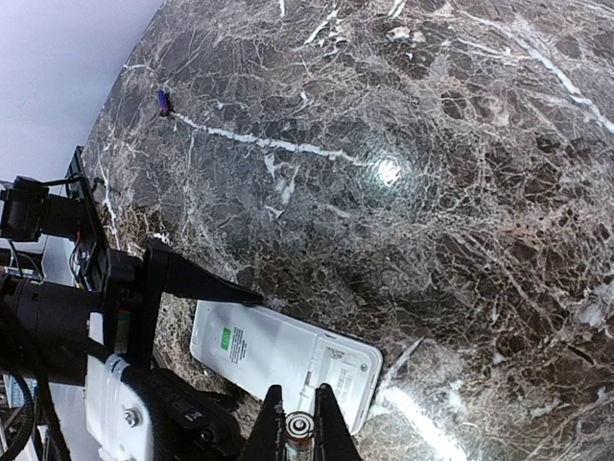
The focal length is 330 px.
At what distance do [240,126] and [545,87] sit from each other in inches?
8.75

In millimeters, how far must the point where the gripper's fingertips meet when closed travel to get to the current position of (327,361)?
90

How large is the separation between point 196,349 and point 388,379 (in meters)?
0.158

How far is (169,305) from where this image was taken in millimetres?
277

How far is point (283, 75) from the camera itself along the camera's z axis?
0.791ft

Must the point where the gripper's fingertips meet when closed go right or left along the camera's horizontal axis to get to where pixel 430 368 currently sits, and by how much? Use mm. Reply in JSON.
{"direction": "right", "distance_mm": 67}

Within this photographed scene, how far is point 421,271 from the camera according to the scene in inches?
6.35

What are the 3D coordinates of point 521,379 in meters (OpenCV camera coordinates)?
(0.107, 0.071, 0.122)

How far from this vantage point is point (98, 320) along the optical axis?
0.433ft

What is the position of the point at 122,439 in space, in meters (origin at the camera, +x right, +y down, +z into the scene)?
(-0.066, 0.078, 0.094)

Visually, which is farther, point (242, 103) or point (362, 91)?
point (242, 103)

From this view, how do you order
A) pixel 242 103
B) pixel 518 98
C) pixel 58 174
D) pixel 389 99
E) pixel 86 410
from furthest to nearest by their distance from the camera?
1. pixel 58 174
2. pixel 242 103
3. pixel 389 99
4. pixel 518 98
5. pixel 86 410

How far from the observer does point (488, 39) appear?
152mm

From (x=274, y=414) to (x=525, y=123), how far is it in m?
0.174

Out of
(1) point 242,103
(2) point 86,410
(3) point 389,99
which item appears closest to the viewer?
(2) point 86,410

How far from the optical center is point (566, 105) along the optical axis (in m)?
0.124

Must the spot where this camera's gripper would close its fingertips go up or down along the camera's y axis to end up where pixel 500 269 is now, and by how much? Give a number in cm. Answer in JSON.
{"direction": "up", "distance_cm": 3.4}

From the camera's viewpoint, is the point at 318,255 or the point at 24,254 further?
the point at 24,254

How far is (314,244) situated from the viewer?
201 mm

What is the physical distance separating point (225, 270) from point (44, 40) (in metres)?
0.546

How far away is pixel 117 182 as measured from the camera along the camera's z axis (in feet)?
1.263

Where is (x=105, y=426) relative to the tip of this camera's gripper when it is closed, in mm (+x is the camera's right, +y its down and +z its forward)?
(-79, 28, 8)

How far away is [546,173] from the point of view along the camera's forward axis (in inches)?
5.11

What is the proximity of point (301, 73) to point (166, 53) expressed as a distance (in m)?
0.267

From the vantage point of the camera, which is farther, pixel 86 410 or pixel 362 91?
pixel 362 91

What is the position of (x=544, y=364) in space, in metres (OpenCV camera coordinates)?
(0.117, 0.063, 0.117)

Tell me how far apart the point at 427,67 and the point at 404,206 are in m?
0.089
